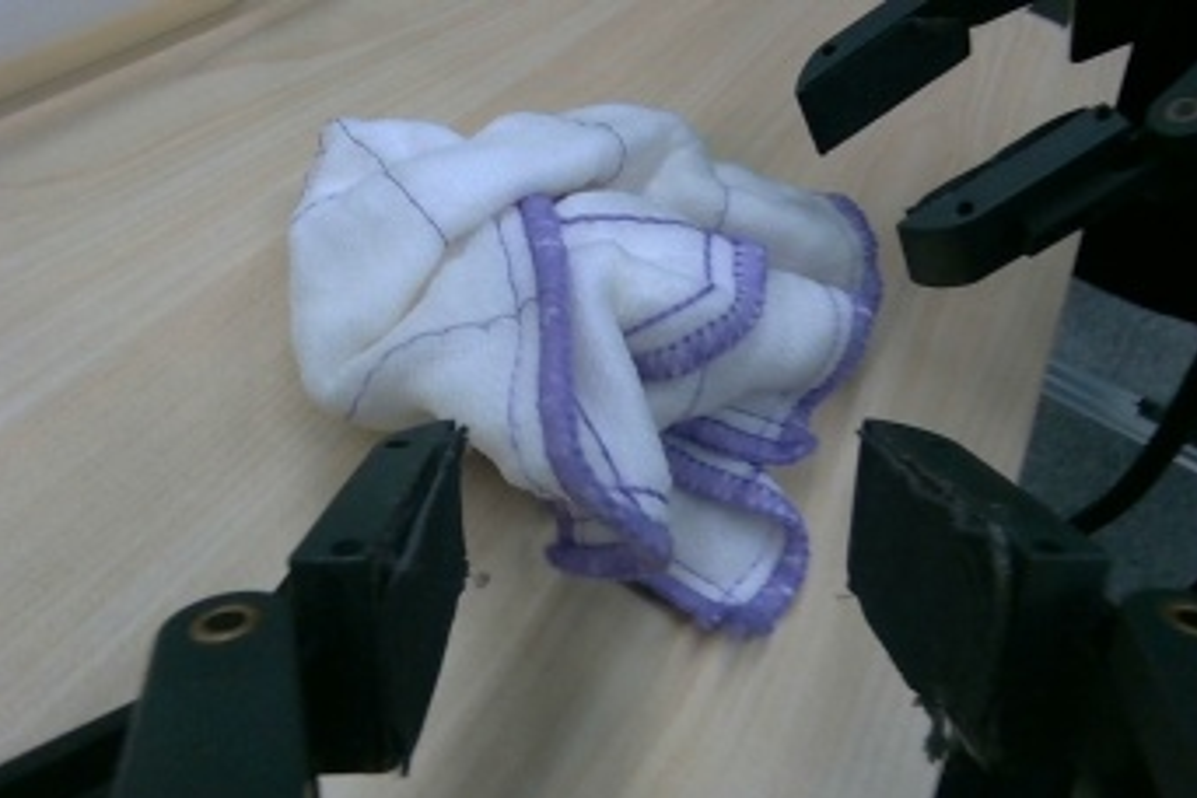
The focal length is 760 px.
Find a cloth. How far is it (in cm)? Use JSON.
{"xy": [568, 288], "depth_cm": 12.4}
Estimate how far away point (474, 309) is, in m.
0.13
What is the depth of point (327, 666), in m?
0.07
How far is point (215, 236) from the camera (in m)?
0.19
